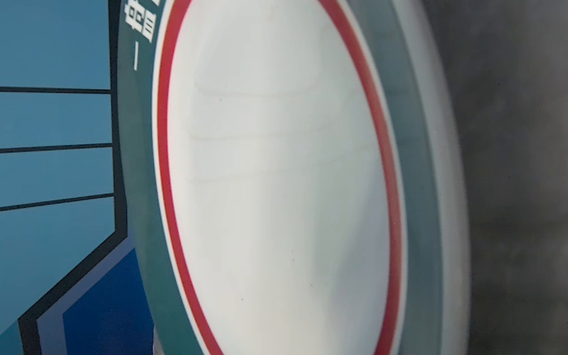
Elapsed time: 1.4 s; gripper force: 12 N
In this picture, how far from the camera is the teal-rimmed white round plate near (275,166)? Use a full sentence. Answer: The z-distance from the camera to the teal-rimmed white round plate near (275,166) is 0.125 m.
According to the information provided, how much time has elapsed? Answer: 1.4 s
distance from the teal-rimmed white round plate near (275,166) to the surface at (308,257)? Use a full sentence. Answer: The distance separating the teal-rimmed white round plate near (275,166) and the surface at (308,257) is roughly 0.029 m.
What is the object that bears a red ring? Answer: It is a rounded, glossy, plate-like object with a white center and a teal border.
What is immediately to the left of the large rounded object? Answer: A blue surface with dark lines
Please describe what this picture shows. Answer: The picture shows a close view of a glossy white rounded object with a red ring and a teal border bearing white characters, between a blue area with dark lines on the left and a blurry dark gray area on the right.
